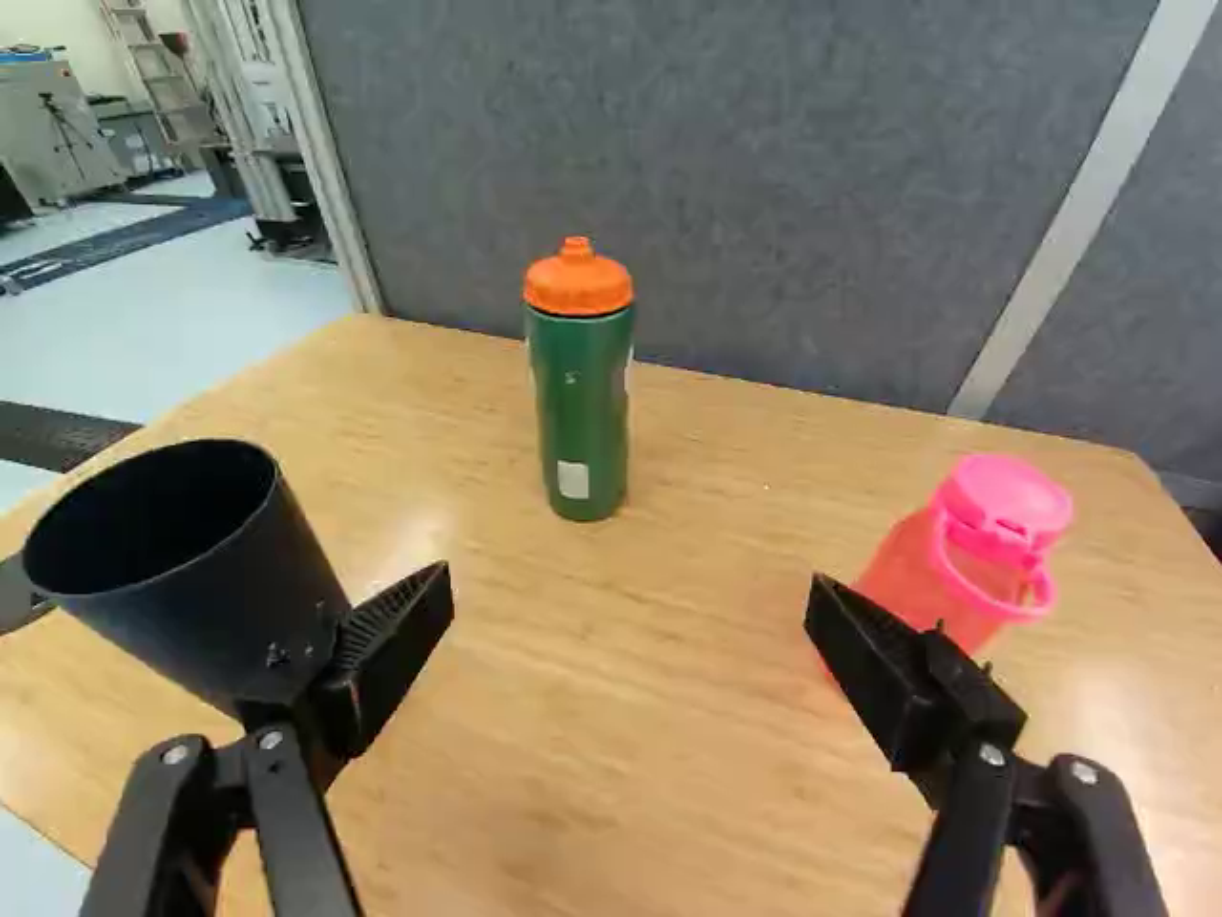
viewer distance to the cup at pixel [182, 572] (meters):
0.162
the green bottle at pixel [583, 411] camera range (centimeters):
32.6
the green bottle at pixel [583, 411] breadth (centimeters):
6.6
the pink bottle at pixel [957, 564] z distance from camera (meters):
0.204
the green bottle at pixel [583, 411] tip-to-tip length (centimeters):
21.9
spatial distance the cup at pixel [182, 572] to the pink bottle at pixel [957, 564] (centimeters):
31.3
